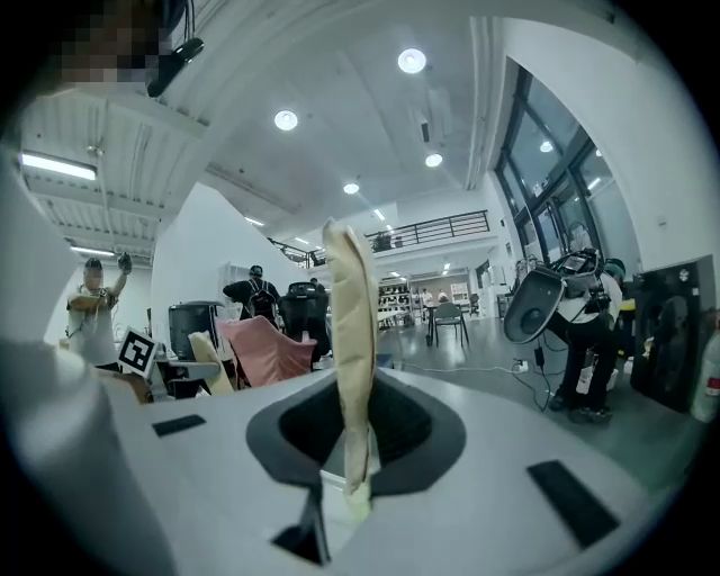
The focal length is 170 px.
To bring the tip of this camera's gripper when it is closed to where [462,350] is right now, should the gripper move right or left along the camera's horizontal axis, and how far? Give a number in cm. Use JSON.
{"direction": "right", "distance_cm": 161.2}

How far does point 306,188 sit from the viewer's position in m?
5.88

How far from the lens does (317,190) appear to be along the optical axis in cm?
607.5

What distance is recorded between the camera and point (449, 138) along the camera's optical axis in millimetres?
3580

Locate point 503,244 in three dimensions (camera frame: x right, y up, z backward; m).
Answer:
(4.212, 1.187, -4.028)

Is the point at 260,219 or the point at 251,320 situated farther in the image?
the point at 260,219

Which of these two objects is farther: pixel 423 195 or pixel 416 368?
pixel 423 195

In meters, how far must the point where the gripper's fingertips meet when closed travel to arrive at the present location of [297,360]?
1.35

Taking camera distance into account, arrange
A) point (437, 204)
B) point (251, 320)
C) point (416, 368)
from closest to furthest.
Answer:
1. point (251, 320)
2. point (416, 368)
3. point (437, 204)

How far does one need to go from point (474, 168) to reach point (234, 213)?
21.735ft

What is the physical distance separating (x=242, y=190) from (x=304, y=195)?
245.4cm

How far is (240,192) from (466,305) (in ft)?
31.76

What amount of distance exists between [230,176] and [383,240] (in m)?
6.17

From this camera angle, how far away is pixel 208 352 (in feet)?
0.85

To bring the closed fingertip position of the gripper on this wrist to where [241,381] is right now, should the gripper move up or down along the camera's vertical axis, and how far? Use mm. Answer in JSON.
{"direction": "down", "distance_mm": 706}

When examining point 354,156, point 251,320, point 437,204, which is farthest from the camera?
point 437,204

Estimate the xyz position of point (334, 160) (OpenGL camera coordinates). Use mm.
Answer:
(-817, 4100, -4804)

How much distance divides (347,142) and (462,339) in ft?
19.57

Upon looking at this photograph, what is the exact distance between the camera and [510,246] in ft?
12.00

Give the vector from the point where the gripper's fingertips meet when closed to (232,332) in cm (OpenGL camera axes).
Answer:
(-85.4, -26.7, -86.3)

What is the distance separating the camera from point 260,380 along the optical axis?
100.8 centimetres

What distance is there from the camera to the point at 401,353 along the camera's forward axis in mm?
2663

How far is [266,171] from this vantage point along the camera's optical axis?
4.77m

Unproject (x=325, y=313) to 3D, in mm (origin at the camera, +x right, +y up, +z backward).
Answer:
(-352, -292, -1726)

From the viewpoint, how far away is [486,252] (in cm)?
503.1

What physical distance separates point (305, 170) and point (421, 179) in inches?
162.44
